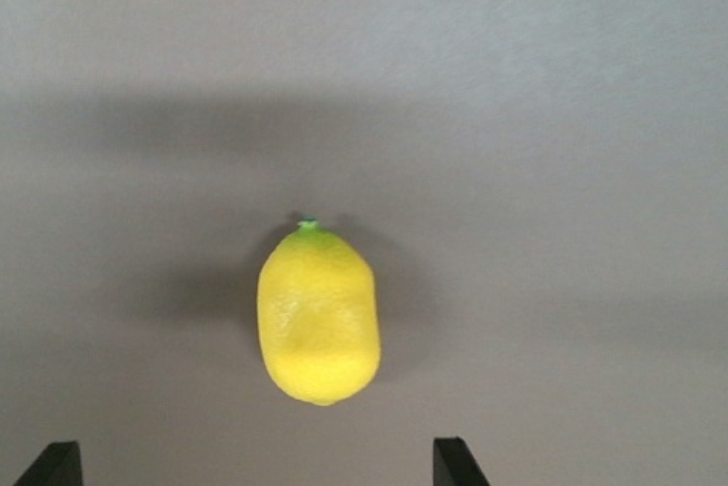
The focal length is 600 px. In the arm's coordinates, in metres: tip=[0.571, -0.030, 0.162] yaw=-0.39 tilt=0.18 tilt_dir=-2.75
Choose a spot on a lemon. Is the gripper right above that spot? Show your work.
Lemon: at (316, 300)
Spot straight below the gripper: (303, 303)
Offset right in the image ≈ 0.006 m
Offset up in the image ≈ 0.001 m
Image right, in the arm's axes = (cos(yaw), sin(yaw)) = (cos(-0.39), sin(-0.39)) = (0.925, -0.380)
Image up, in the arm's axes = (-sin(yaw), cos(yaw)) = (0.380, 0.925)
Move = offset right × image right + offset up × image up = 0.006 × (0.925, -0.380) + 0.001 × (0.380, 0.925) = (0.006, -0.001) m
Target = tip + move = (0.571, -0.030) + (0.006, -0.001) = (0.577, -0.031) m
Length of the move = √(0.006² + (-0.001)²) = 0.006 m
Lined up (within 0.02 m)? 0.006 < 0.02, so yes
